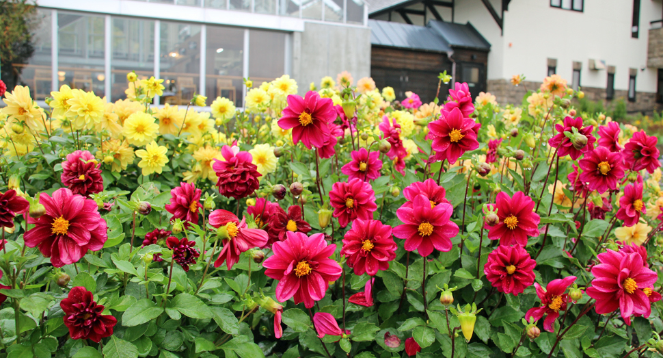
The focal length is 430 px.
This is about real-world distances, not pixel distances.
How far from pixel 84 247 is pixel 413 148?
114 cm

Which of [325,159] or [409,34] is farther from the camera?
[409,34]

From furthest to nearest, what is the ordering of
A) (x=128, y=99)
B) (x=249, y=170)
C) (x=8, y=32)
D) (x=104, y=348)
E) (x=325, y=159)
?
(x=8, y=32)
(x=128, y=99)
(x=325, y=159)
(x=249, y=170)
(x=104, y=348)

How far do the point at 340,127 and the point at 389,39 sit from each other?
9819 millimetres

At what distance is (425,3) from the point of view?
12156mm

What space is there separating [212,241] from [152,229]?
0.37 m

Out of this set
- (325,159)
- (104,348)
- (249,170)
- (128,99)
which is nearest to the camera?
(104,348)

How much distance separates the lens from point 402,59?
10.5m

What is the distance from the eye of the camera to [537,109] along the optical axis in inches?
69.9

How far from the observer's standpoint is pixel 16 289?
69 cm

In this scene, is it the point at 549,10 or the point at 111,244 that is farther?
the point at 549,10

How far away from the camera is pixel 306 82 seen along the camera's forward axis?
9.03m

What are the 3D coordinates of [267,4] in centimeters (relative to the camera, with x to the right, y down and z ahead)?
(-127, -346, 853)

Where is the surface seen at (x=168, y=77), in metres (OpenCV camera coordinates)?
(-3.07, -1.90, 8.09)

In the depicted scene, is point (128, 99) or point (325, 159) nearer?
point (325, 159)

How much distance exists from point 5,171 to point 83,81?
7.63 m

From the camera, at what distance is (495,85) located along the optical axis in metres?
11.2

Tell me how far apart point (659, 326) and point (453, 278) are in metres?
0.55

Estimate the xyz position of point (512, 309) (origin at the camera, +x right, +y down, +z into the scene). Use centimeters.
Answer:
(40, 29, 94)

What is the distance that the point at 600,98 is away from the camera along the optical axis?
12.5m

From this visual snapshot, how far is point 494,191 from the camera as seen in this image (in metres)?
1.07

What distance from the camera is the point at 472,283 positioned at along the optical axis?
2.98ft

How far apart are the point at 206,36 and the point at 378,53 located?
13.1ft
